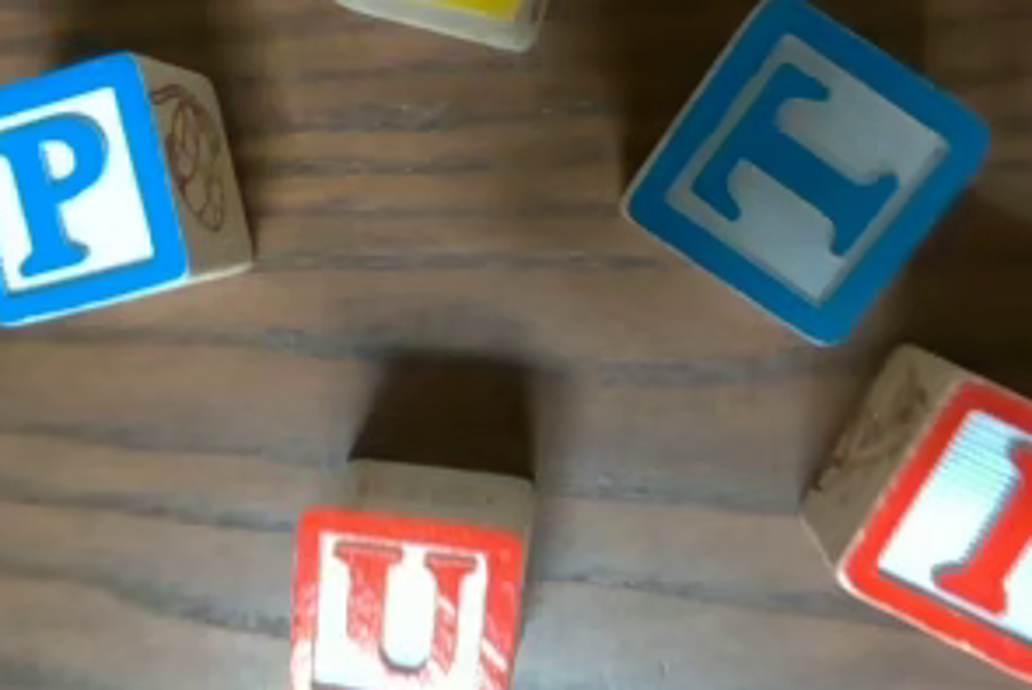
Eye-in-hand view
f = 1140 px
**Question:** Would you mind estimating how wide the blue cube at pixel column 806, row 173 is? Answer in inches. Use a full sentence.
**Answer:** A grasp on the blue cube at pixel column 806, row 173 requires a jaw opening of about 1.2 in.

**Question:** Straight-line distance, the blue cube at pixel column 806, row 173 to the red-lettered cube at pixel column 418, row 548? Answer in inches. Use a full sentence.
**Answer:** The distance from the blue cube at pixel column 806, row 173 to the red-lettered cube at pixel column 418, row 548 is 2.6 in.

